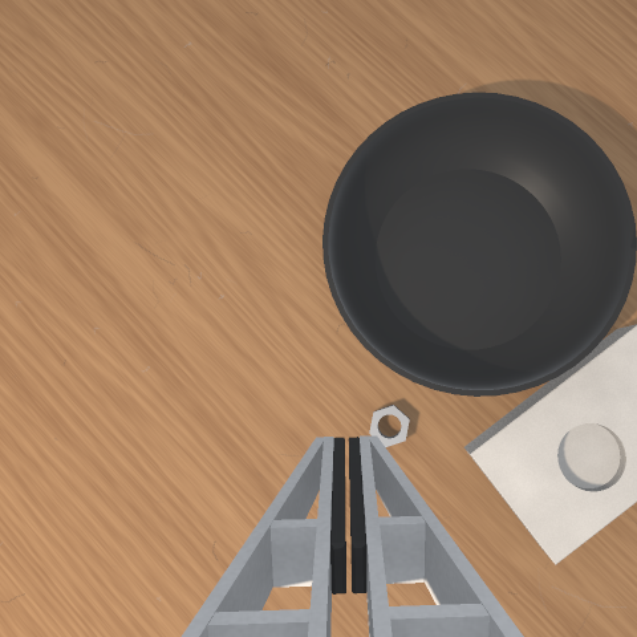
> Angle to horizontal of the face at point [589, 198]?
62 deg
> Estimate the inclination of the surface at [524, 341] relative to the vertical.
51 deg
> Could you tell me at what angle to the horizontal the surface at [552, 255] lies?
0 deg
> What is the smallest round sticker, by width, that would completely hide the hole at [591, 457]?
0.032 m
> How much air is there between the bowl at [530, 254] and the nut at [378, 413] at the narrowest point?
0.025 m
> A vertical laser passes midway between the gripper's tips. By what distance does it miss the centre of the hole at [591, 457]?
0.103 m
